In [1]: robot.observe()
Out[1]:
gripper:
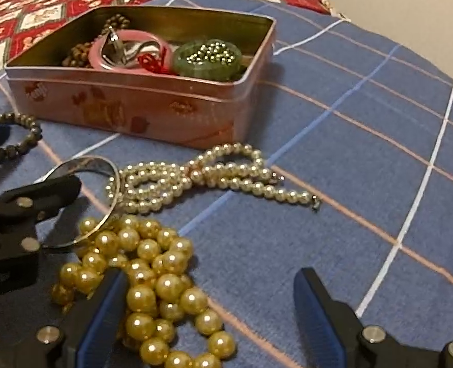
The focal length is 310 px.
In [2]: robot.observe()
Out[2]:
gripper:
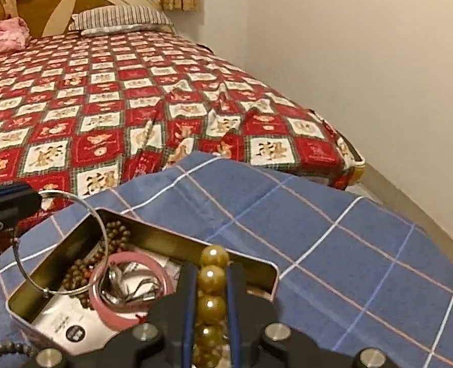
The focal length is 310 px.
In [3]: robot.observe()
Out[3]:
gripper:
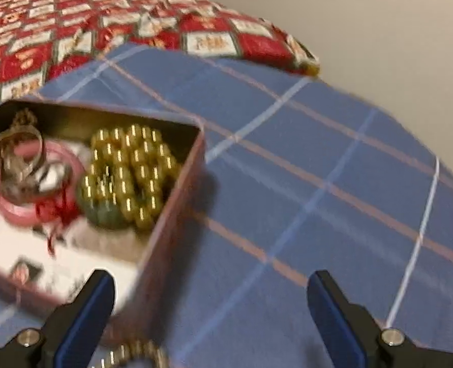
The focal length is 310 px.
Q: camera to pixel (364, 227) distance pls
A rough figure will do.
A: 220 mm
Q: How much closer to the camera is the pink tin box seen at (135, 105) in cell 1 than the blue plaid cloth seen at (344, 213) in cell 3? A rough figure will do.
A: 42 mm
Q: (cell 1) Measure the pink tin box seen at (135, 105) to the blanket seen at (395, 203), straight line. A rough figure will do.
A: 174 mm
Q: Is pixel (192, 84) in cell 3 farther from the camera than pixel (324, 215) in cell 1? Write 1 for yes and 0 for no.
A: 1
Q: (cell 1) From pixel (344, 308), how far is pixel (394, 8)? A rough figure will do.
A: 1497 mm
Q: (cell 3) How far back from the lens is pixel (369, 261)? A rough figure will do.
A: 198 mm
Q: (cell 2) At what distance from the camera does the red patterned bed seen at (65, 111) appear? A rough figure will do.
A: 607 mm
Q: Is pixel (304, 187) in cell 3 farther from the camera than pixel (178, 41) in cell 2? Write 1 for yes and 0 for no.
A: 0
